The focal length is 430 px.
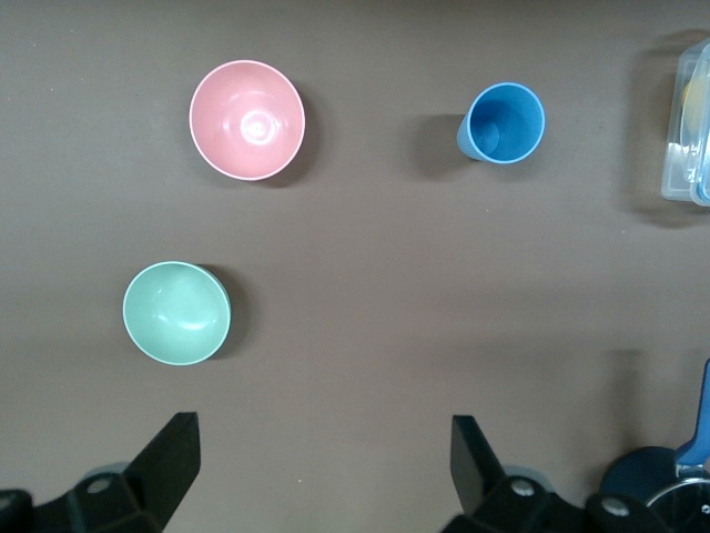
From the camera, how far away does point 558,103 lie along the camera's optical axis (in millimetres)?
553

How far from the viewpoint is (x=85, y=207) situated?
0.572 meters

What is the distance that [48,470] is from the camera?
0.632 meters

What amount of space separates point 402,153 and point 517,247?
201 millimetres

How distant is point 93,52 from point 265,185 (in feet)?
0.891

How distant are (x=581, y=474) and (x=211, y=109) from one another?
2.389ft

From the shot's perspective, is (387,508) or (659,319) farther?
(387,508)

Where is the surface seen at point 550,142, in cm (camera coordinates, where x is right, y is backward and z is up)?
(25.3, -56.0, 16.5)

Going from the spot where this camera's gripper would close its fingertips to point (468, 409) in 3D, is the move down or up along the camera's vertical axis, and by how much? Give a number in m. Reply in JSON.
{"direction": "down", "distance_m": 0.144}

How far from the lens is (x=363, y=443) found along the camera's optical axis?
24.67 inches

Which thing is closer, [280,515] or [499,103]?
[499,103]

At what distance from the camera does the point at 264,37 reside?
539mm

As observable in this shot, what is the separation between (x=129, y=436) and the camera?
0.625 metres

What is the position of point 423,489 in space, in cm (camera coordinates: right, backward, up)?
(9.8, -63.9, -33.0)

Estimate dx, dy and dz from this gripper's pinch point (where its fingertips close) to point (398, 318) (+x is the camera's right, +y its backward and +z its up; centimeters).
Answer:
(6.8, -43.3, -0.9)

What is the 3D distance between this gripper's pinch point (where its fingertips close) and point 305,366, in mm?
456

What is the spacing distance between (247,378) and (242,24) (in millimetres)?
469

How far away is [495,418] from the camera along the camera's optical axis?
0.621 m

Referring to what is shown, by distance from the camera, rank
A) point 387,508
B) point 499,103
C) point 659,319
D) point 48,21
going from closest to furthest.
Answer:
point 499,103 → point 48,21 → point 659,319 → point 387,508

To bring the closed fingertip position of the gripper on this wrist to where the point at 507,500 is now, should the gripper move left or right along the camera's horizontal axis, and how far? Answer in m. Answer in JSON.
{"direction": "right", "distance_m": 0.046}

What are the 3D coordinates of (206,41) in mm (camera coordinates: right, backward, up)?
(-191, -539, 287)

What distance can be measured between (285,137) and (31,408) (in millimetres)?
536

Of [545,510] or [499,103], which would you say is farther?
[499,103]

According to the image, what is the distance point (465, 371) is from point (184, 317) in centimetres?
39.9

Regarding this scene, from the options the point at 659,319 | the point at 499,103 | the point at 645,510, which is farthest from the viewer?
the point at 659,319

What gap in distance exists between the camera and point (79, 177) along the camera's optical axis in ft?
1.854

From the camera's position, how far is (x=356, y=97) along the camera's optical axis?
21.67 inches
